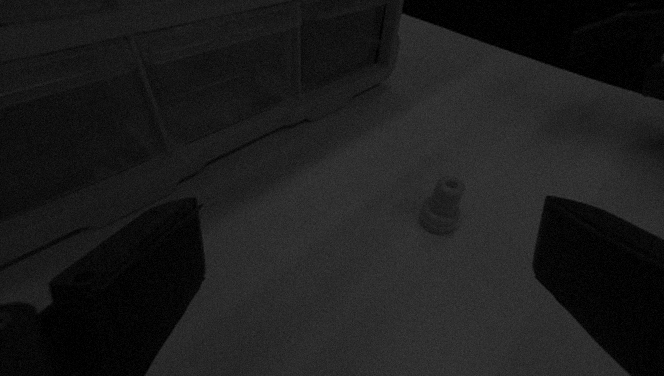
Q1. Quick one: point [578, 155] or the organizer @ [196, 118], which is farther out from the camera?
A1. point [578, 155]

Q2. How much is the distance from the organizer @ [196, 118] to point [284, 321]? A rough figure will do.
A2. about 15 centimetres

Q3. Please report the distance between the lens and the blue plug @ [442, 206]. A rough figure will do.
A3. about 22 centimetres

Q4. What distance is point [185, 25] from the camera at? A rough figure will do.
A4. about 20 centimetres

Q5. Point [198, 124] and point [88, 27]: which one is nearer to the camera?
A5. point [88, 27]

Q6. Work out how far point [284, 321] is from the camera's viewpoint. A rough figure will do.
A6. about 18 centimetres

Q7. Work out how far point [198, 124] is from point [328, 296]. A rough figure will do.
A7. about 15 centimetres

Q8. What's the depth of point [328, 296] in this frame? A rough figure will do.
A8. about 20 centimetres

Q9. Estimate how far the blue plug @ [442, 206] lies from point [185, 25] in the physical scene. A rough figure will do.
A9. about 19 centimetres

